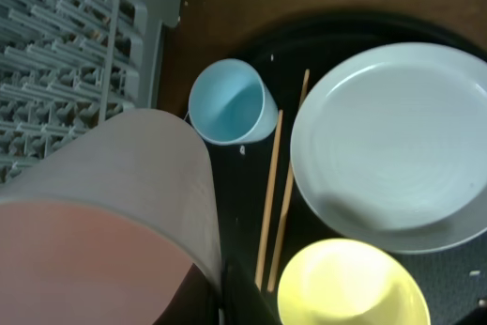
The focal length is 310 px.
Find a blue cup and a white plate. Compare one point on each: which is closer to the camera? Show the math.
Blue cup: pixel (234, 113), depth ≈ 35.8 cm
White plate: pixel (406, 138), depth ≈ 28.4 cm
Depths: 28.4 < 35.8
Answer: white plate
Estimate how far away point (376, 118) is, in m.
0.30
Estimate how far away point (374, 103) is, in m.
0.30
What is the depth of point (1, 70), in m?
0.56
